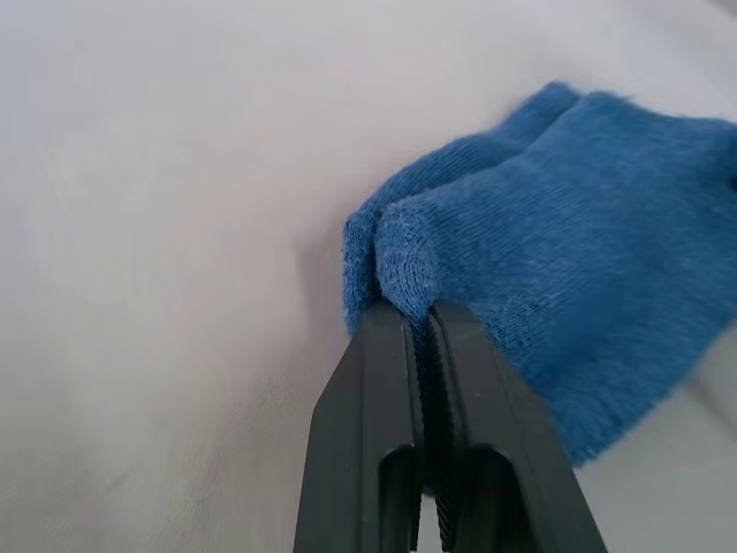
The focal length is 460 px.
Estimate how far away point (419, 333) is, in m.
0.086
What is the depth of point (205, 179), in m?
0.128
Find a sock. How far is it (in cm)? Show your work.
Location: (587, 248)
Opposite edges: (510, 159), (694, 361)
Size in pixels = sqrt((694 - 510)^2 + (361 - 159)^2) = 273 px
Real size ≈ 7.3 cm
Distance = focal length * real size / size in pixels = 460 * 7.3 / 273 = 12.3 cm
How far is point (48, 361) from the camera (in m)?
0.094
